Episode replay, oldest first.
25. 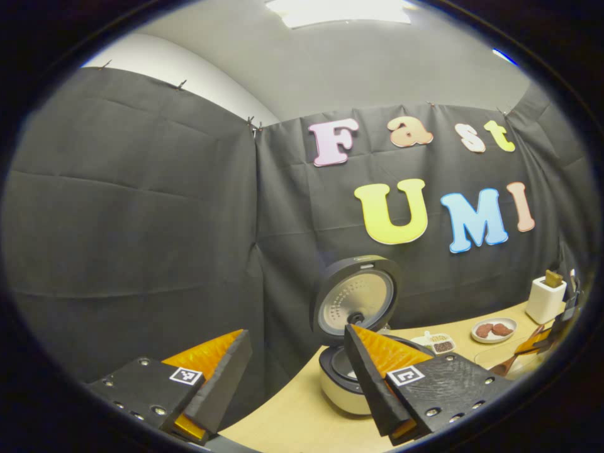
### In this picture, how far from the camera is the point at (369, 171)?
Approximately 39.9 inches.

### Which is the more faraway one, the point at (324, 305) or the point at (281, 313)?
I'd go with the point at (281, 313).

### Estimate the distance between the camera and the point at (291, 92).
It's roughly 101.7 inches from the lens.

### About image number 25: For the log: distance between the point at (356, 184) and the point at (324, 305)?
It's about 30.8 inches.

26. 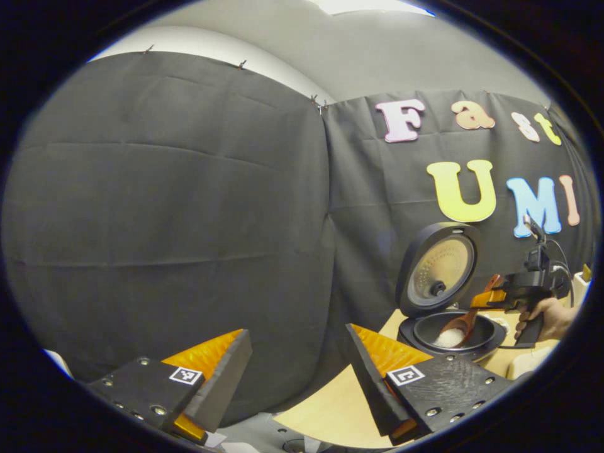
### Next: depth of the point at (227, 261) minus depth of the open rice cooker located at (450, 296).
Roughly 9.7 inches farther from the camera.

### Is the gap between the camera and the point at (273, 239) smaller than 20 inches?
No.

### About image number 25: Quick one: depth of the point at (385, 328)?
That's 22.9 inches.

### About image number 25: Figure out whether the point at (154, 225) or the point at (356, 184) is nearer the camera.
The point at (154, 225) is closer.

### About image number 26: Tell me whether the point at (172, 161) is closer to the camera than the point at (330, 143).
Yes.

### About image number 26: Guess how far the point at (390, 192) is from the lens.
38.4 inches, roughly.

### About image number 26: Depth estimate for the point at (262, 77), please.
The point at (262, 77) sits about 35.9 inches away.

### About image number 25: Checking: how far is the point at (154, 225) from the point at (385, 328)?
Best guess: 37.3 inches.

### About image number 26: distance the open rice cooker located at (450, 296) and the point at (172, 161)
About 38.5 inches.

